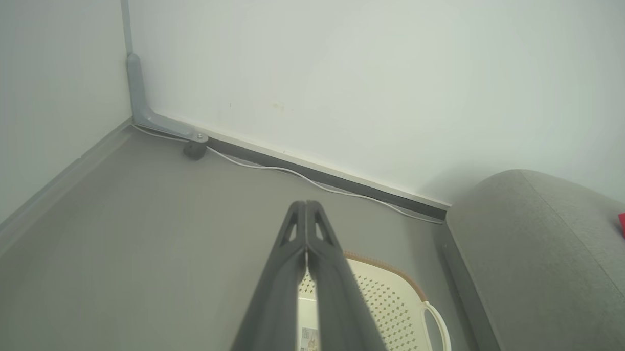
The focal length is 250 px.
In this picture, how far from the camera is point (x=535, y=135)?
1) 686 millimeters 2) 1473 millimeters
1
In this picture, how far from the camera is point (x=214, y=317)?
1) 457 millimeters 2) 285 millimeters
1
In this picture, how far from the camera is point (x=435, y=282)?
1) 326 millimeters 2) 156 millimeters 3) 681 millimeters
3
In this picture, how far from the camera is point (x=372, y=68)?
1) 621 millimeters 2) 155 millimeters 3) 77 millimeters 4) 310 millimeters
1
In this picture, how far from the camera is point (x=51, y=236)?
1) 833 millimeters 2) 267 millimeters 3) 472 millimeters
3
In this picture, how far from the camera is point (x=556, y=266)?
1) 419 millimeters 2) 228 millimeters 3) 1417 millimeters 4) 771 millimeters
1
